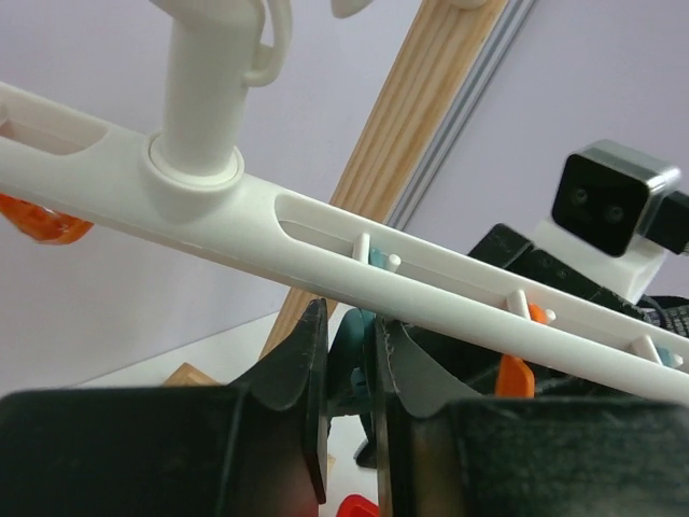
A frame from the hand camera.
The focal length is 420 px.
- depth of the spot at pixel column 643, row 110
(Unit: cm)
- around 57.2 cm
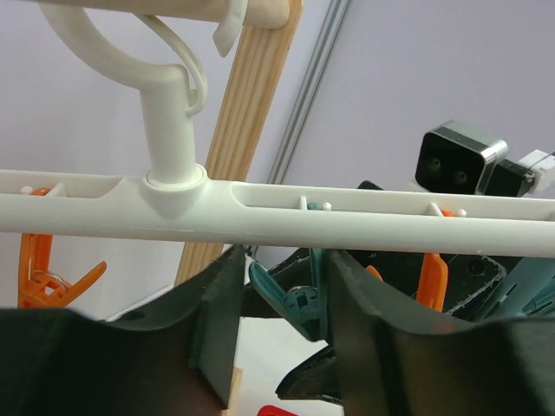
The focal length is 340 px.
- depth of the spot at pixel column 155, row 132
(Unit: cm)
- around 10.5 cm
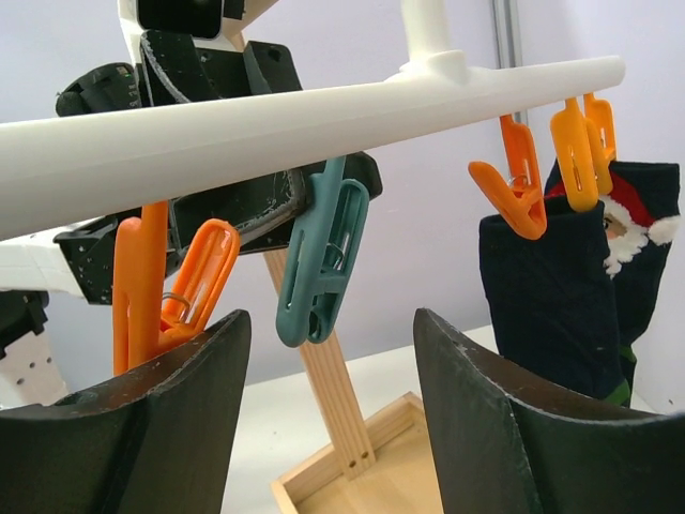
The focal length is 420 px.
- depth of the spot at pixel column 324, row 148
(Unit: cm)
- around 11.3 cm
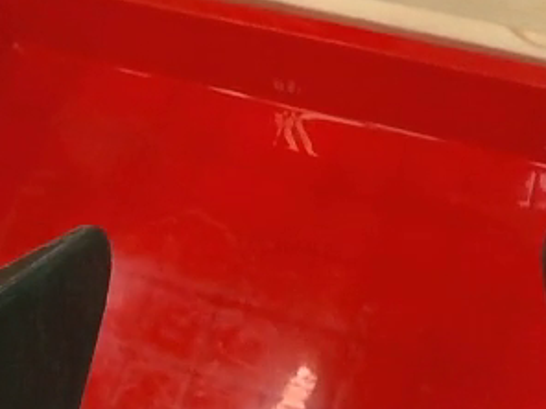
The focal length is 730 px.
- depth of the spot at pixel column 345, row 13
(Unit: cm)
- around 40.9 cm
